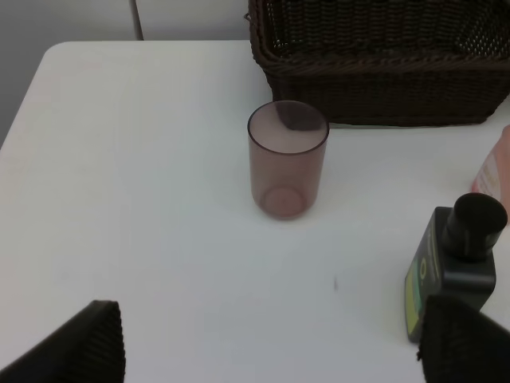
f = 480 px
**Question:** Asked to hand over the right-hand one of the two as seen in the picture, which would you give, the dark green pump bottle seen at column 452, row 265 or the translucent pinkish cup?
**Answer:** the dark green pump bottle

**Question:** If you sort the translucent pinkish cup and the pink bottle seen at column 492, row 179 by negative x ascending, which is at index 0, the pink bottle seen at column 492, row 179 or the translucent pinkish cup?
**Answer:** the pink bottle

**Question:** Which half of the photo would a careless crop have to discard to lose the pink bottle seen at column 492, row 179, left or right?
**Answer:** right

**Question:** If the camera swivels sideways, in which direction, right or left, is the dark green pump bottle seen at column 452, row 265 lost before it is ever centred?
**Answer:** left

